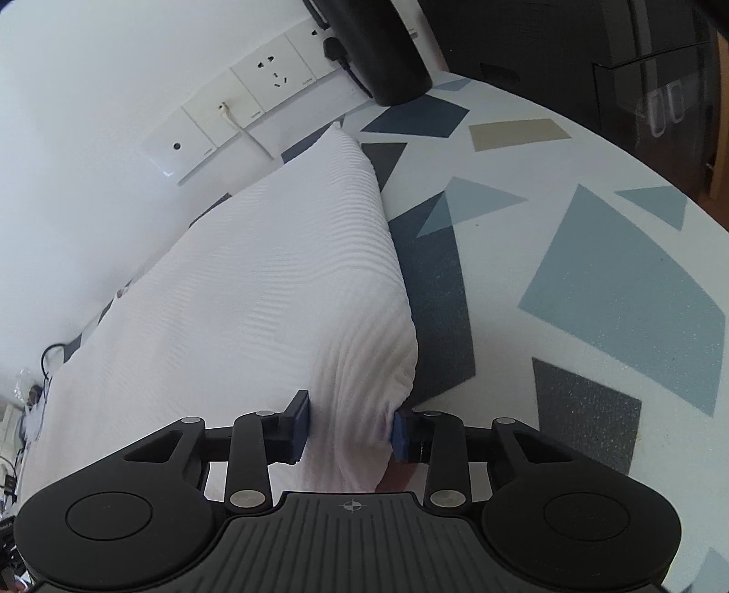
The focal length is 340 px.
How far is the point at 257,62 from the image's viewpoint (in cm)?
35.4

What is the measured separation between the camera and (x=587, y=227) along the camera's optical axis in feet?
0.55

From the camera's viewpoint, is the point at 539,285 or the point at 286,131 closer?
the point at 539,285

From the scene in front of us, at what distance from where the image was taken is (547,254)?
17.4cm

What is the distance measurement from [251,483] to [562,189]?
0.798 ft

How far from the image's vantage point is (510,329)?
0.16 m

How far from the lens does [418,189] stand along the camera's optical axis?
25.8 centimetres

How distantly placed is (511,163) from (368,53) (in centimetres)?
23.8

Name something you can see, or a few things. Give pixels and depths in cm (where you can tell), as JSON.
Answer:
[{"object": "black cabinet", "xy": [592, 59]}, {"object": "table", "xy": [592, 283], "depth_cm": 15.1}, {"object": "black bottle", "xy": [378, 50], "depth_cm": 30.9}, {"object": "wall sockets", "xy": [273, 75], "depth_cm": 37.2}, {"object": "white cloth", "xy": [255, 291]}]

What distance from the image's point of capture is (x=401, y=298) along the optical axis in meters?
0.15

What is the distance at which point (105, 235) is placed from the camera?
0.47 meters

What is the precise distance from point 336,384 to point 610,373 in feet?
0.42

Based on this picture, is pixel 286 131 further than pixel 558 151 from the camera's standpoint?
Yes

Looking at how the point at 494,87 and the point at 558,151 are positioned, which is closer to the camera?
the point at 558,151

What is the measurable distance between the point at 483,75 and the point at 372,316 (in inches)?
15.05

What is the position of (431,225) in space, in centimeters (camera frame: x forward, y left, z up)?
(23.1, -5.9, 6.6)

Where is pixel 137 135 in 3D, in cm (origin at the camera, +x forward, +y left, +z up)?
(37.6, 30.8, 26.7)

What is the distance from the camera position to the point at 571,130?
0.693 ft
